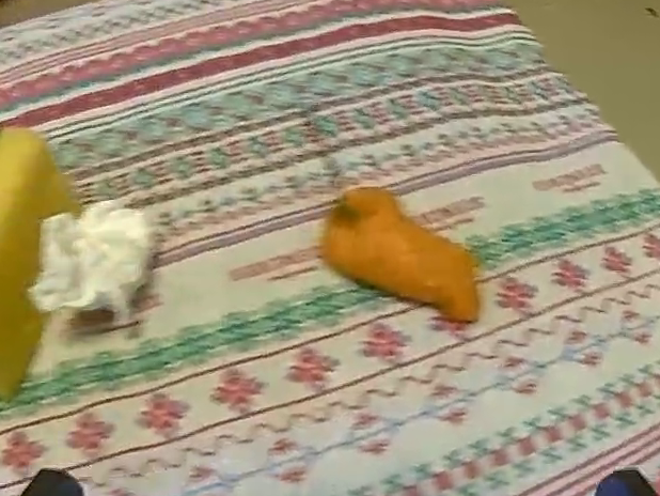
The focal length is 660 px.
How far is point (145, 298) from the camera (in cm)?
25.0
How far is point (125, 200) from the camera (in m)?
0.278
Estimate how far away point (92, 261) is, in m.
0.218
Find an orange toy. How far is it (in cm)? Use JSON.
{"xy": [367, 242], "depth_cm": 24.1}
